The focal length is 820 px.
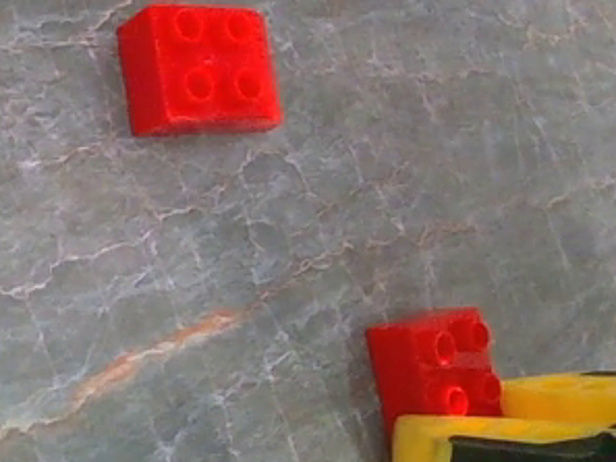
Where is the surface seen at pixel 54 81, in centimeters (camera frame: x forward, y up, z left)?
(20.4, 3.9, 6.6)

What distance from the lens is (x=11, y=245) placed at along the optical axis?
0.19m

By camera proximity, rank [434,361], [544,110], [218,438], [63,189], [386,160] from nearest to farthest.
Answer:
[63,189] → [218,438] → [434,361] → [386,160] → [544,110]

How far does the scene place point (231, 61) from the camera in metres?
0.22

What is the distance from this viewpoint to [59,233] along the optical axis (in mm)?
200

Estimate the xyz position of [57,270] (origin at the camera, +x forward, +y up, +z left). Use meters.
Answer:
(0.198, -0.010, 0.063)

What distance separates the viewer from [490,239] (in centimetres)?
30.9

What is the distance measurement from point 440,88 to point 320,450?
0.14 metres

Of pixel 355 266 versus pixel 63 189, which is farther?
pixel 355 266

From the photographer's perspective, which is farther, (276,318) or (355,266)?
(355,266)

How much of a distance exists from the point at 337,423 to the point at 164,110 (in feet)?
0.36

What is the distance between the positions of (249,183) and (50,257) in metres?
0.07

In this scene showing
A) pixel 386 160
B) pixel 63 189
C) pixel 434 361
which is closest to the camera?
pixel 63 189

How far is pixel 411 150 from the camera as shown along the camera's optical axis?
0.29 m

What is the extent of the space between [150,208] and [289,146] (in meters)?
0.06

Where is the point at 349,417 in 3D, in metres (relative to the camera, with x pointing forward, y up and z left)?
(0.254, -0.056, -0.011)

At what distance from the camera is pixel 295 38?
262 mm

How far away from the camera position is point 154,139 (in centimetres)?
22.2

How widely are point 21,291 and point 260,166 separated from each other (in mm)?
84

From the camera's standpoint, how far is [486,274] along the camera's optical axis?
305 millimetres

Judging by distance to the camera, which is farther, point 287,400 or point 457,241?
point 457,241

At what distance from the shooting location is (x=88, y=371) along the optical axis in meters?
0.20

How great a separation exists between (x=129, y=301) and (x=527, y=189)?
0.18 meters
